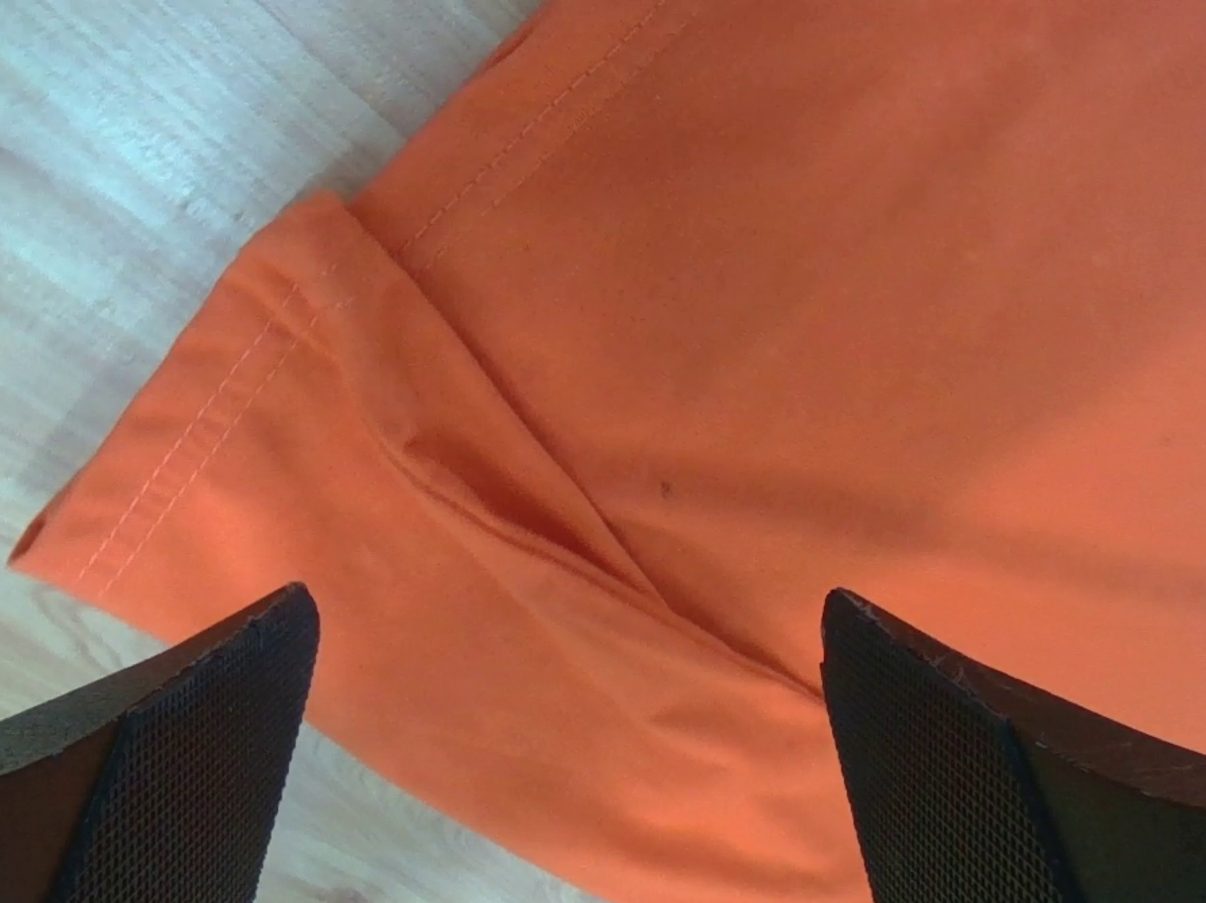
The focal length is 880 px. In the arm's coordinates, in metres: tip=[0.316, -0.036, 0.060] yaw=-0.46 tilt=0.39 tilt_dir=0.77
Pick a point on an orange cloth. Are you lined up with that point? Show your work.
Orange cloth: at (913, 303)
Spot straight below the gripper: (538, 467)
Offset right in the picture ≈ 0.080 m
Offset up in the picture ≈ 0.034 m
Picture right, in the arm's axes = (cos(yaw), sin(yaw)) = (cos(-0.46), sin(-0.46)) = (0.896, -0.444)
Picture up, in the arm's axes = (-sin(yaw), cos(yaw)) = (0.444, 0.896)
Move = offset right · picture right + offset up · picture up = 0.080 · (0.896, -0.444) + 0.034 · (0.444, 0.896) = (0.087, -0.005) m
Goal = tip + move = (0.316, -0.036) + (0.087, -0.005) = (0.403, -0.041) m
Length of the move = √(0.087² + (-0.005)²) = 0.087 m
Lined up (within 0.02 m)? 0.087 ≥ 0.02, so no
